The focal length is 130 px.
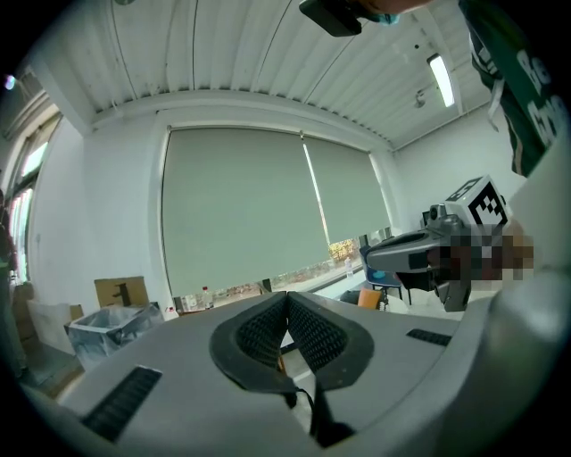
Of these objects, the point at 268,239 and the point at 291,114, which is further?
the point at 291,114

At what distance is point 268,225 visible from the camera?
57.26 inches

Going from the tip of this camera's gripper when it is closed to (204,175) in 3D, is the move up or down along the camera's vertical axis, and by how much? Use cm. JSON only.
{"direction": "up", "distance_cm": 58.0}

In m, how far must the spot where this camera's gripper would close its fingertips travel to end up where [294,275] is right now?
1.725

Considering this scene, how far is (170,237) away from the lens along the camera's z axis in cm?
105.3

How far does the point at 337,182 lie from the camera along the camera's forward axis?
79.58 inches

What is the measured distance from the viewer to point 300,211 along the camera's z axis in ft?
5.399

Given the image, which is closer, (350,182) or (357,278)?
(357,278)

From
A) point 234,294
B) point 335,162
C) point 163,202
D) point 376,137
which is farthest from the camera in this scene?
point 376,137

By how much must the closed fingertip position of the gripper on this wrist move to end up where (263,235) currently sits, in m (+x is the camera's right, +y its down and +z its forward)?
(-0.246, 0.061, 1.307)

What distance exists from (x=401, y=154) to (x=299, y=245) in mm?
3996

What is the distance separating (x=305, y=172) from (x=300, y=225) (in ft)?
2.486

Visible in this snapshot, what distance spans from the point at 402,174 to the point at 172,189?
4.889m

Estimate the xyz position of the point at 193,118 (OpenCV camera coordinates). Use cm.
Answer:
(-110.3, -126.6, 115.6)

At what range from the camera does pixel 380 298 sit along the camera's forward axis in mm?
1110

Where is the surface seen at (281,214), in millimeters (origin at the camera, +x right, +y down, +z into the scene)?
(-51, -113, 1539)

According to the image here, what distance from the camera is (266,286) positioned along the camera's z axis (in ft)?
4.468

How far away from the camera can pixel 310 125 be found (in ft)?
5.943

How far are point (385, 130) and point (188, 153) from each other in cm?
390.1

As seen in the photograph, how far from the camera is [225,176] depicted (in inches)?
53.28

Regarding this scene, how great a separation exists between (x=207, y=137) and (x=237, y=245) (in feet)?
4.400

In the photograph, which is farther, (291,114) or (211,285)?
(291,114)

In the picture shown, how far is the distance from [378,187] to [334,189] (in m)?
1.475

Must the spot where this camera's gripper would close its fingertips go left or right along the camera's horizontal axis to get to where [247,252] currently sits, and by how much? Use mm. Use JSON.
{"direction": "left", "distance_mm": 397}

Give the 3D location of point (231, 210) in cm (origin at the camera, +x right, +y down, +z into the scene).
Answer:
(-56.1, -14.8, 132.8)

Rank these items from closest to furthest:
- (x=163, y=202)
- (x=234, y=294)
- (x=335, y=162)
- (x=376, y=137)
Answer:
(x=163, y=202) → (x=234, y=294) → (x=335, y=162) → (x=376, y=137)

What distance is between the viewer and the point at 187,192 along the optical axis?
1177 mm
